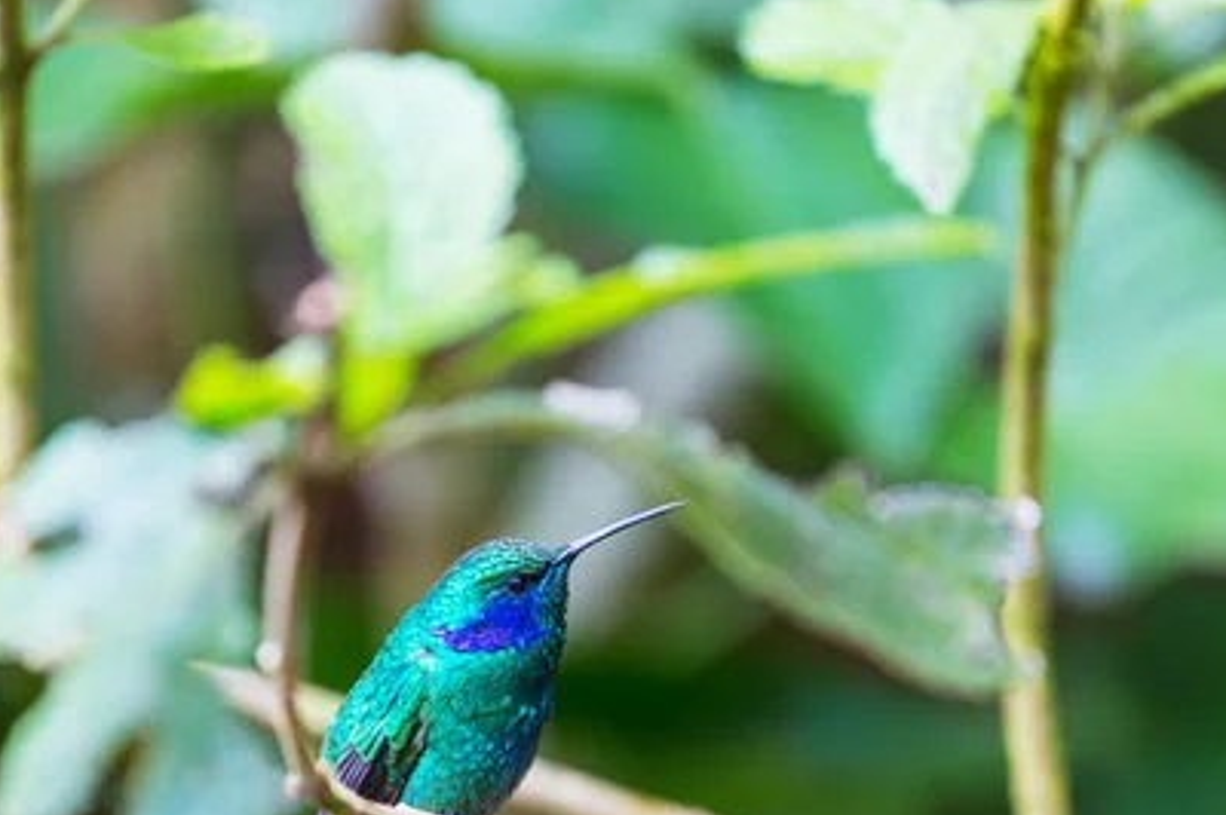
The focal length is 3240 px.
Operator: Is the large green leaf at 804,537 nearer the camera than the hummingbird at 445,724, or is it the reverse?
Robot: Should be the hummingbird.
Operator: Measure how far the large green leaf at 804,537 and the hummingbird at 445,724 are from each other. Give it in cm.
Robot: Somewhere around 15.4 centimeters.
